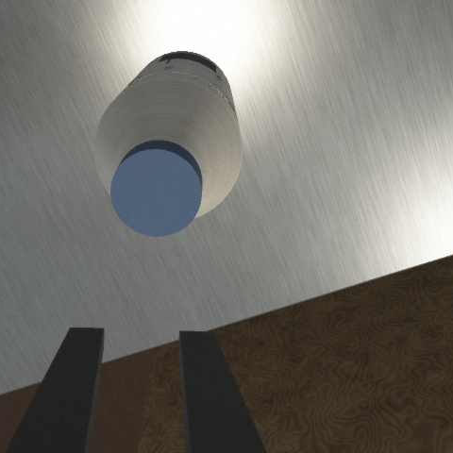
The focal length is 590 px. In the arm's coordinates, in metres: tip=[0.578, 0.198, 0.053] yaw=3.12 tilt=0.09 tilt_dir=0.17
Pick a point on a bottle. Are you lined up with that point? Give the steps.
Bottle: pixel (159, 165)
Where the gripper would land: (168, 206)
Offset right in the image: about -0.003 m
Offset up in the image: about 0.014 m
Image right, in the arm's axes = (cos(yaw), sin(yaw)) = (cos(3.12), sin(3.12)) = (-1.000, 0.022)
Image up, in the arm's axes = (-sin(yaw), cos(yaw)) = (-0.022, -1.000)
Move = offset right * image right + offset up * image up = -0.003 * (-1.000, 0.022) + 0.014 * (-0.022, -1.000) = (0.003, -0.014) m
New position = tip + move = (0.578, 0.198) + (0.003, -0.014) = (0.581, 0.184) m
Length of the move = sqrt(0.003^2 + (-0.014)^2) = 0.014 m
Lined up (within 0.02 m)? 0.014 < 0.02, so yes
